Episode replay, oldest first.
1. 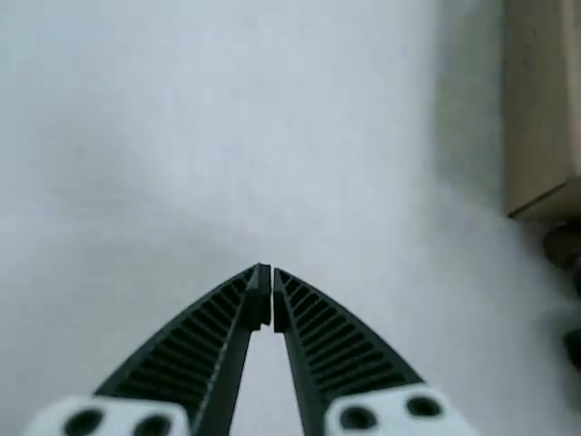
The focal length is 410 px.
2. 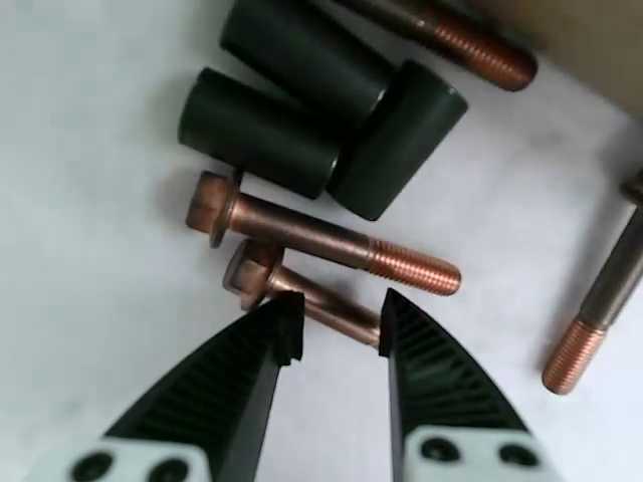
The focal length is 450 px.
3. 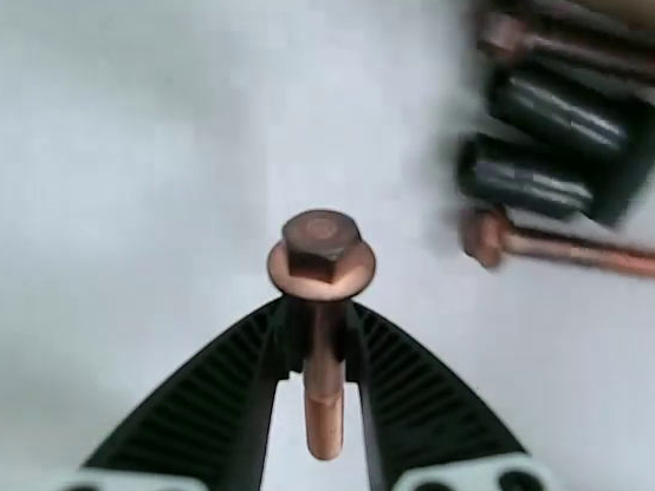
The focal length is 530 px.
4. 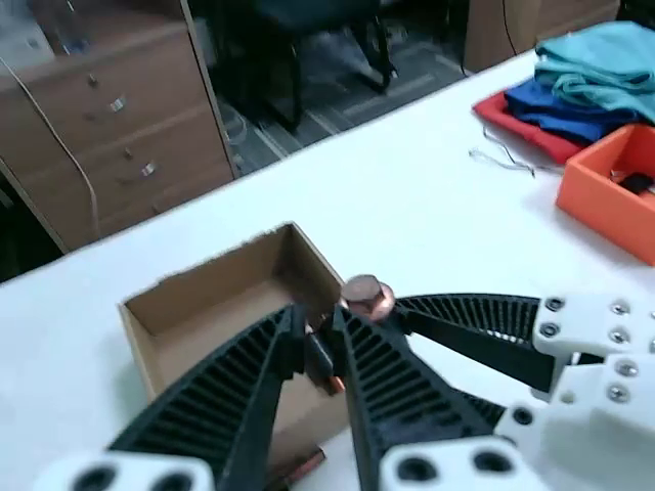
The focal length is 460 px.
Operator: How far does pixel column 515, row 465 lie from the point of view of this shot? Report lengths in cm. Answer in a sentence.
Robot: Pixel column 515, row 465 sits about 7.0 centimetres away.
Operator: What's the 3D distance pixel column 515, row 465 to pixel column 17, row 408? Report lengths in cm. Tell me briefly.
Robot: About 42.3 centimetres, straight-line.
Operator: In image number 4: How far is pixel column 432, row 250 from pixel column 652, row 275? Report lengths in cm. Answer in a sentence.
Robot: I'd say 18.4 centimetres.
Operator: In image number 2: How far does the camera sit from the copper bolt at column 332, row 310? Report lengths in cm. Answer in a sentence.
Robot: The depth is 13.5 centimetres.
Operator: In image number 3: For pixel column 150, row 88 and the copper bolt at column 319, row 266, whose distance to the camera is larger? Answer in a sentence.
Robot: That would be pixel column 150, row 88.
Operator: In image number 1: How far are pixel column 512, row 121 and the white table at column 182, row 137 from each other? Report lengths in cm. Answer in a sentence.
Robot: The distance is about 15.5 centimetres.
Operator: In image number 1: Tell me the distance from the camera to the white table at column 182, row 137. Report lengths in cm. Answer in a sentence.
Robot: The white table at column 182, row 137 sits about 20.8 centimetres away.
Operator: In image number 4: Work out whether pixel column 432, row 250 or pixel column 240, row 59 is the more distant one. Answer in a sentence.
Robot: I think pixel column 240, row 59.
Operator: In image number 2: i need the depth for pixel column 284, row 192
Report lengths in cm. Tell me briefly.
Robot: Around 12.4 centimetres.
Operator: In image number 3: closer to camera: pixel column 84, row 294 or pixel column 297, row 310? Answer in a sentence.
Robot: Pixel column 297, row 310 is nearer.
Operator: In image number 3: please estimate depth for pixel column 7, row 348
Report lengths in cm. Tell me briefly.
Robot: 20.6 centimetres or so.
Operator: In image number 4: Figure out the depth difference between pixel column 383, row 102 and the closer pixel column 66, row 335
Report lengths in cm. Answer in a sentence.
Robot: Pixel column 383, row 102 sits 180.3 centimetres further back.
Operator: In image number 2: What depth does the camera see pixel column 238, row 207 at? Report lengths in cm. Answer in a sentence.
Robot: Pixel column 238, row 207 sits about 11.3 centimetres away.
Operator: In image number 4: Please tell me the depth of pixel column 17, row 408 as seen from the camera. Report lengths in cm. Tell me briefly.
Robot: Close to 37.3 centimetres.
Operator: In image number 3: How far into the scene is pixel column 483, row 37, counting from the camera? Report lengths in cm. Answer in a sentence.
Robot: Pixel column 483, row 37 sits about 13.8 centimetres away.
